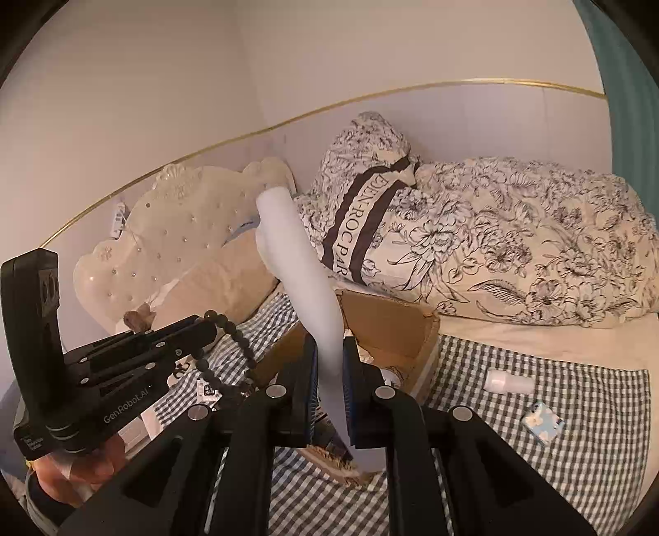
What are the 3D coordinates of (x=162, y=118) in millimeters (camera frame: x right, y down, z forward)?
(-1009, -957, 1063)

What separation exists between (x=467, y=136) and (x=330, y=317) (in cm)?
118.1

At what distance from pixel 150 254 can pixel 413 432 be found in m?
1.426

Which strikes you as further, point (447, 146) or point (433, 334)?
point (447, 146)

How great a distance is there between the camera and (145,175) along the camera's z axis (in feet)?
3.494

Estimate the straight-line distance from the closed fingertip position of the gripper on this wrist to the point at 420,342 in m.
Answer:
0.360

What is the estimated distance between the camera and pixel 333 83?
1.123 m

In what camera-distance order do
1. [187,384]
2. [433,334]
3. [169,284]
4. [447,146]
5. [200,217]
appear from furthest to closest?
[200,217], [169,284], [447,146], [187,384], [433,334]

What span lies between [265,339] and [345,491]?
0.438 meters

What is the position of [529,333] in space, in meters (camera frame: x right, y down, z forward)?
(0.439, 0.124, 0.421)

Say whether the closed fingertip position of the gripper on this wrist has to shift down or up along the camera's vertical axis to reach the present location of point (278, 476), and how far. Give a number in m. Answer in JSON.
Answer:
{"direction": "down", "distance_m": 0.304}

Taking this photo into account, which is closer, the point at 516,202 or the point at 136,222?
the point at 516,202

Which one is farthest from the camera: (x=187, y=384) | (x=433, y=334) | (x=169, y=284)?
(x=169, y=284)

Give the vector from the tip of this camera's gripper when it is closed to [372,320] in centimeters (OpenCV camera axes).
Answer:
(8.3, 4.7, 35.9)

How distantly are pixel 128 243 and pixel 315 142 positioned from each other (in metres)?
1.251

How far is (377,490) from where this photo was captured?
0.282 m

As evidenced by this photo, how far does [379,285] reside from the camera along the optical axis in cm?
61.3

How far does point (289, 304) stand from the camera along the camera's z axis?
753 millimetres

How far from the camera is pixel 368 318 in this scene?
0.494 metres

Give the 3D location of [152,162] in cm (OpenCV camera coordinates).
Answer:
(-101.7, -65.8, 109.2)

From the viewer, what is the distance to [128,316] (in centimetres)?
70.5

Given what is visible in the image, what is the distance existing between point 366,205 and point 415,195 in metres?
0.142

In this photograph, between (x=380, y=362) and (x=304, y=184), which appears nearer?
(x=380, y=362)

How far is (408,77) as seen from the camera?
882 millimetres

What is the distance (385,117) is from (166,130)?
4.147 ft

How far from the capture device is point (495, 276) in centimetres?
45.0

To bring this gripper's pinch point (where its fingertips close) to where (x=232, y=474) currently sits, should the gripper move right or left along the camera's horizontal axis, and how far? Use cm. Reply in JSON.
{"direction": "left", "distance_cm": 2.5}
